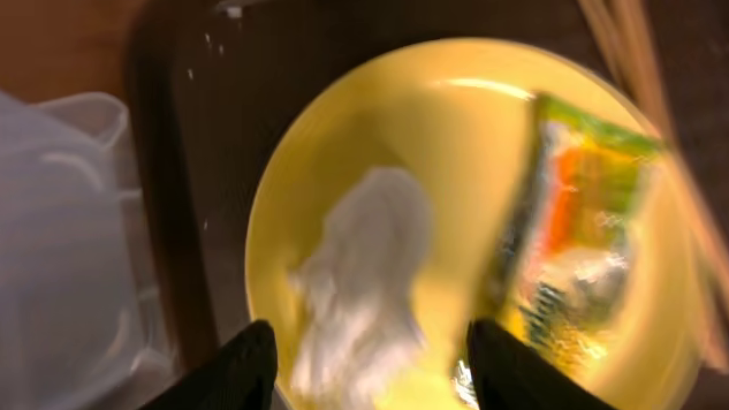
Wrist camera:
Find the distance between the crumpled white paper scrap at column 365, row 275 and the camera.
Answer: 147 millimetres.
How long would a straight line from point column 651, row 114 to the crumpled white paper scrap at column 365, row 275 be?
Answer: 151 millimetres.
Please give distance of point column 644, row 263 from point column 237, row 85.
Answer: 199 millimetres.
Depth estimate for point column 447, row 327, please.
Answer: 158 millimetres.
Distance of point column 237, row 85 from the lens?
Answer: 174 millimetres.
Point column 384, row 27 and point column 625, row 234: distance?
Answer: 144 millimetres.
